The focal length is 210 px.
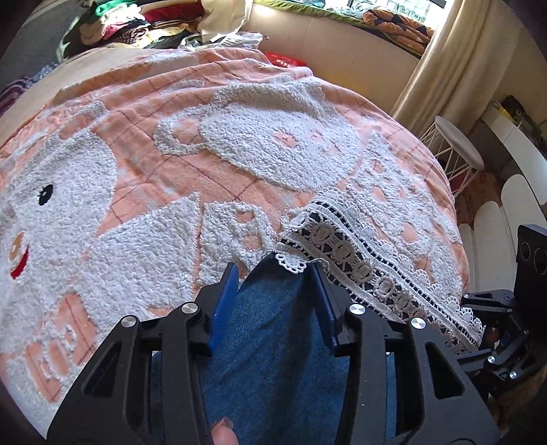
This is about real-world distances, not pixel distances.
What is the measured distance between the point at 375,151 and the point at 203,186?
0.21 m

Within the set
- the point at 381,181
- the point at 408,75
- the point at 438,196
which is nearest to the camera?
the point at 381,181

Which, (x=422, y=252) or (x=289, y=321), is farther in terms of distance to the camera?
(x=422, y=252)

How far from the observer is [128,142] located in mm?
173

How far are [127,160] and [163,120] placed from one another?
0.06 m

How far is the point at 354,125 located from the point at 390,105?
1275 mm

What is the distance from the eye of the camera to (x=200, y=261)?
0.406ft

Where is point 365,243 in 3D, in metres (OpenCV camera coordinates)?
(0.059, 0.016, 0.125)

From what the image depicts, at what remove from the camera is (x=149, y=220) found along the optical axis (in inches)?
5.36

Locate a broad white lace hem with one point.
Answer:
(369, 270)

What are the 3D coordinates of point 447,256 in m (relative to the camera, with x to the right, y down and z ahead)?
(0.177, 0.038, 0.158)

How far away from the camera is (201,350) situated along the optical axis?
0.204 ft

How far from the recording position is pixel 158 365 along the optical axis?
0.08 metres

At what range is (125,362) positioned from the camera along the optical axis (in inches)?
1.70

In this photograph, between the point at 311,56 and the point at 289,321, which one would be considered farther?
the point at 311,56

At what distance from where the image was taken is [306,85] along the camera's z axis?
0.833ft

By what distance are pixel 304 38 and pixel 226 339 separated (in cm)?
167.6

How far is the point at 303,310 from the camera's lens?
0.340 feet

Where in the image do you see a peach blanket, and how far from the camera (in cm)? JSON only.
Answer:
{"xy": [212, 164], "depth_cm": 16.8}
